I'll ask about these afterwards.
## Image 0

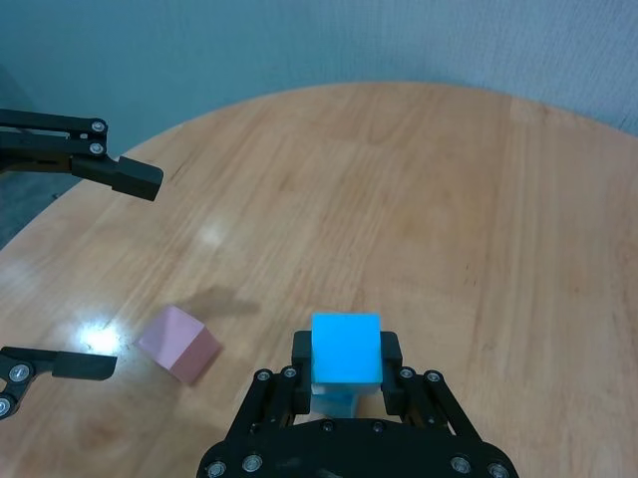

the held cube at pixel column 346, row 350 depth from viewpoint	6 in
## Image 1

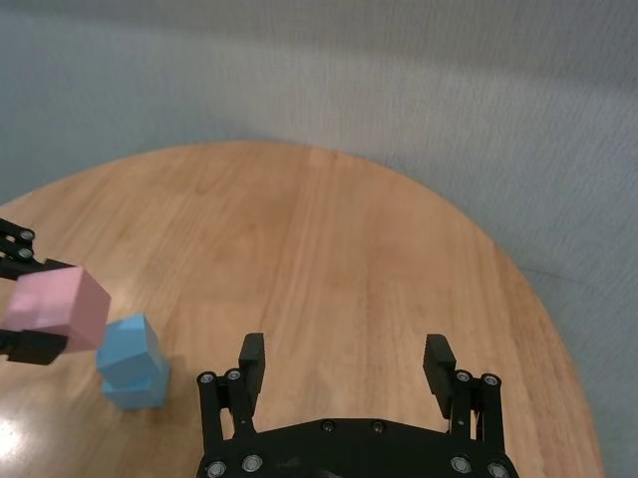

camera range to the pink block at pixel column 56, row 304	7 in
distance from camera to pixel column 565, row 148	15 in
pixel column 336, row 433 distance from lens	4 in
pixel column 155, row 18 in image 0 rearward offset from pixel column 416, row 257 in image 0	13 in
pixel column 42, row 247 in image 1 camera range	15 in
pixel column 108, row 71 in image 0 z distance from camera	33 in
